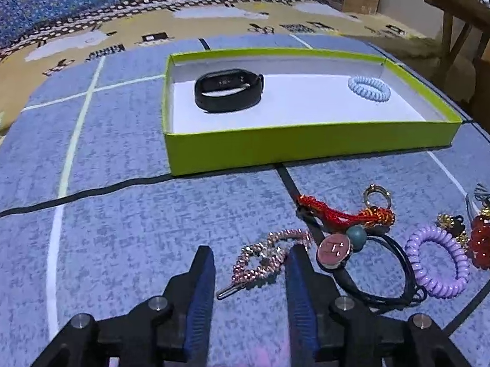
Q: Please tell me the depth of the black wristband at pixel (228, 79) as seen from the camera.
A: Depth: 25.0 centimetres.
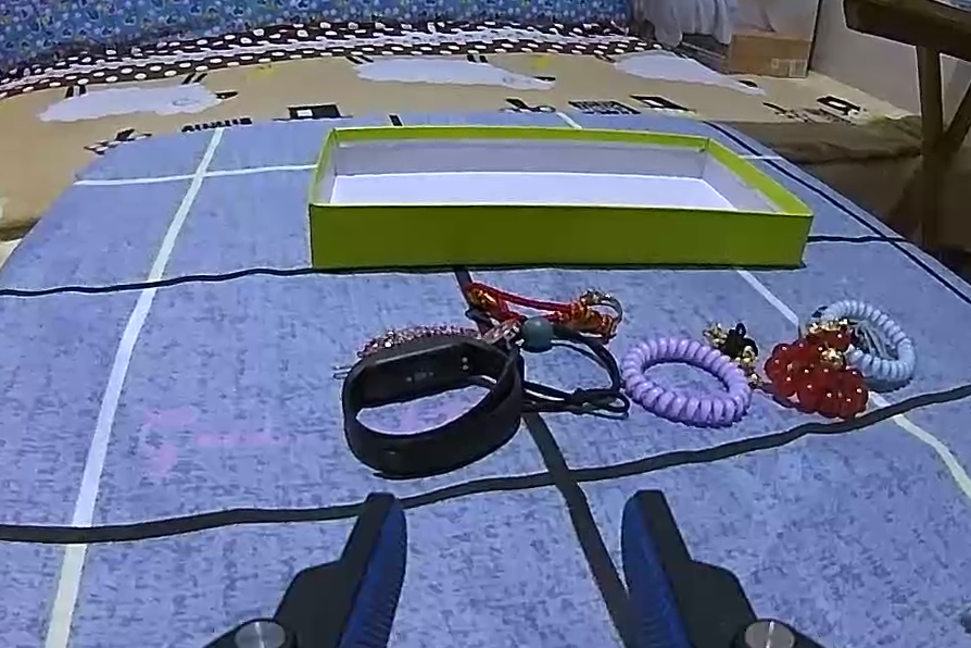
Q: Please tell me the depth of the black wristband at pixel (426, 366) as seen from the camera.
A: Depth: 24.7 centimetres.
